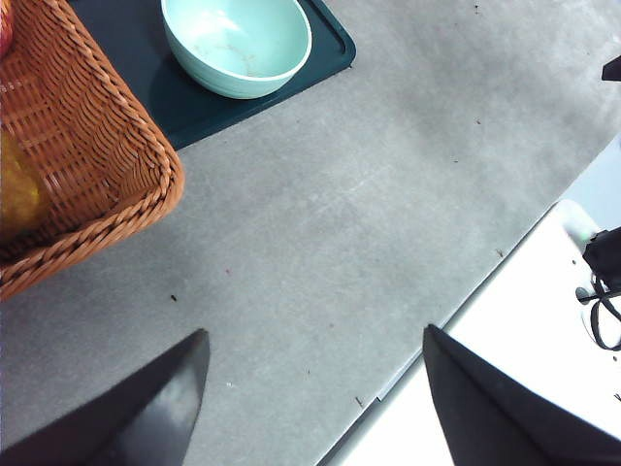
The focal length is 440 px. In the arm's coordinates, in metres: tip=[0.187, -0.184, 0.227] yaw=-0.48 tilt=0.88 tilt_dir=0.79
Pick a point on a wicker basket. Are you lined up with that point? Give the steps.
Wicker basket: at (109, 165)
Where the gripper would land if it went straight down: (215, 409)
Error right in the picture ≈ -0.093 m
Error up in the picture ≈ 0.151 m
Picture right, in the arm's axes = (cos(yaw), sin(yaw)) = (cos(-0.48), sin(-0.48)) = (0.887, -0.462)
Picture up, in the arm's axes = (-sin(yaw), cos(yaw)) = (0.462, 0.887)
Move = error right × picture right + error up × picture up = -0.093 × (0.887, -0.462) + 0.151 × (0.462, 0.887) = (-0.013, 0.177) m
Target = tip + move = (0.187, -0.184) + (-0.013, 0.177) = (0.174, -0.007) m
Distance to move = √((-0.013)² + 0.177²) = 0.177 m
Lined up (within 0.02 m)? 0.177 ≥ 0.02, so no
